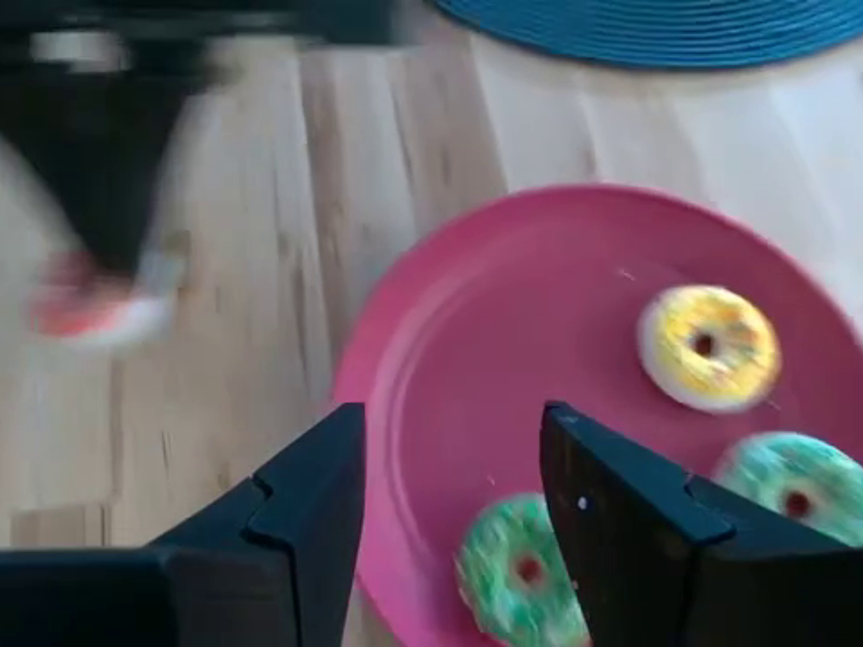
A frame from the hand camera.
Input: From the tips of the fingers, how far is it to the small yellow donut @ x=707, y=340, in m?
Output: About 0.148 m.
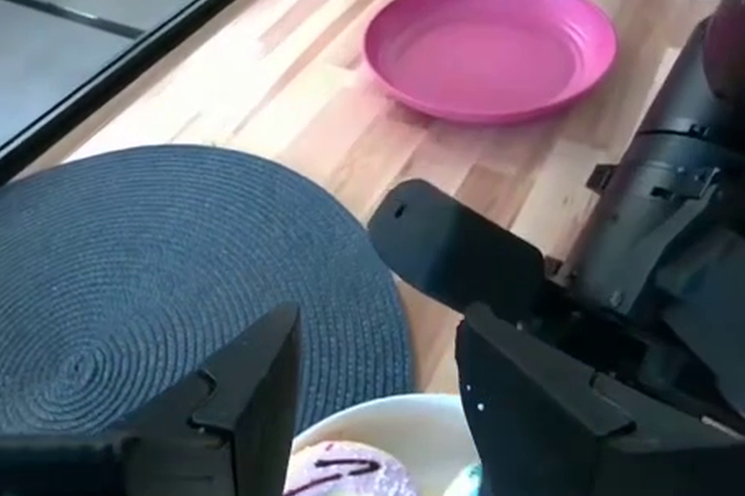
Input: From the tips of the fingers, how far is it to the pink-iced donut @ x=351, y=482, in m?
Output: About 0.151 m.
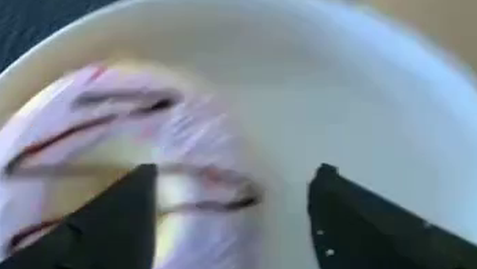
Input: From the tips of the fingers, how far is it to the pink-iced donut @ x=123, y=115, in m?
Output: About 0.047 m.
